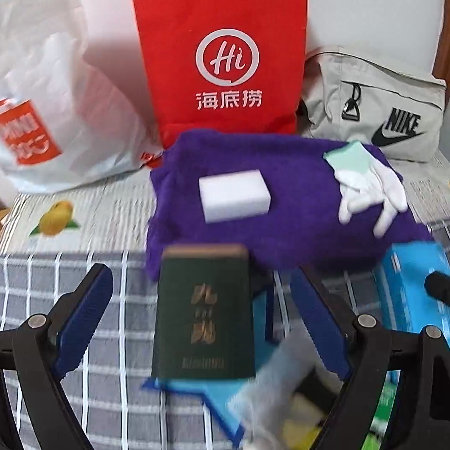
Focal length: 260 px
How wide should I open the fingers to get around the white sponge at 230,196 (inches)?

2.3 inches.

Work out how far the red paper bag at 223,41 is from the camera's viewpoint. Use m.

0.294 meters.

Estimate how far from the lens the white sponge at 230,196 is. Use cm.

30.5 centimeters.

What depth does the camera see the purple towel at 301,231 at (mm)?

301 millimeters.

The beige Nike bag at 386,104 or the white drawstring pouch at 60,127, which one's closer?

The white drawstring pouch.

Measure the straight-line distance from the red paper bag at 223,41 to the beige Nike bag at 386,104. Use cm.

28.8 centimeters.

